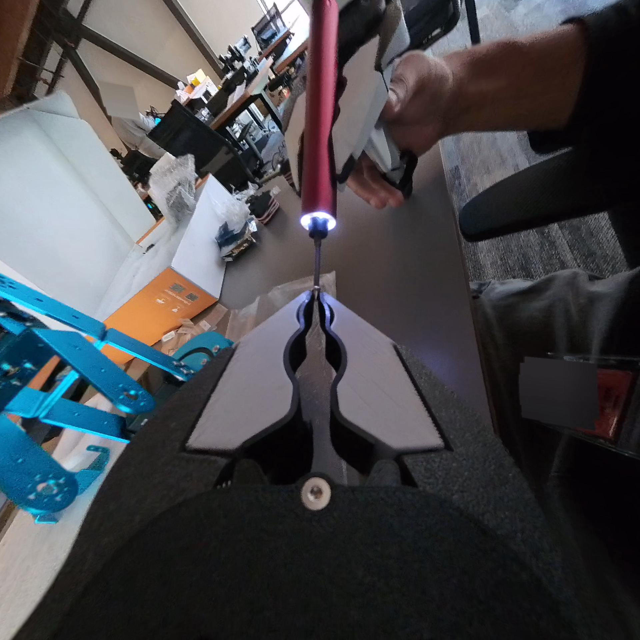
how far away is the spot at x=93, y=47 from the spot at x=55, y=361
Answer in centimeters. 728.1 cm or so.
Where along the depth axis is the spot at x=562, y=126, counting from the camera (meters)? 0.256 m from the camera.
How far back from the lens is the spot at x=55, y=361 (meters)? The depth is 0.993 m.
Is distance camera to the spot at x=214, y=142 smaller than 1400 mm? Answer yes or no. no
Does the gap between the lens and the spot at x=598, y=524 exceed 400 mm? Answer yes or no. no
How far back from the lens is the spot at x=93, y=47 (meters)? Approximately 4.962 m.
